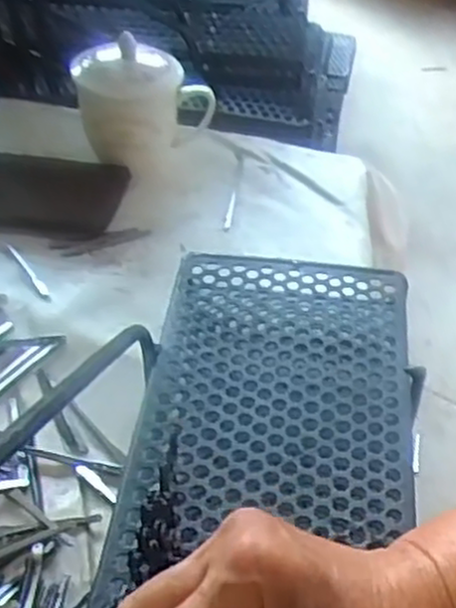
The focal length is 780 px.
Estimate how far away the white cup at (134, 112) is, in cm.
66.9
